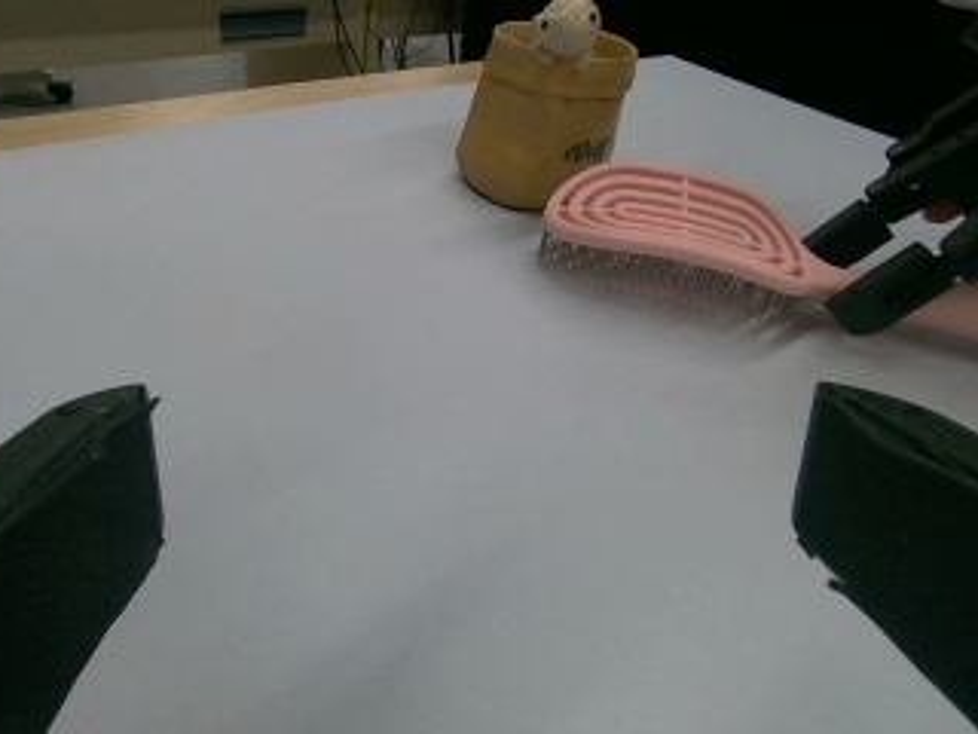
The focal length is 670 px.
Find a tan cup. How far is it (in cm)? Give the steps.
Location: (542, 117)
Opposite edges: (476, 81), (616, 125)
Span in the image = √((616 − 476)² + (125 − 81)²) = 147 px
Physical span ≈ 7.5 cm
Distance = focal length × physical span / span in the image = 670 × 7.5 / 147 = 34.2 cm
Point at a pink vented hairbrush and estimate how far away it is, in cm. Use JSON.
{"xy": [676, 230], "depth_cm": 29.3}
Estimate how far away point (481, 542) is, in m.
0.188
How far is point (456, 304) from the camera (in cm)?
28.0
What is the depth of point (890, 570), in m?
0.077
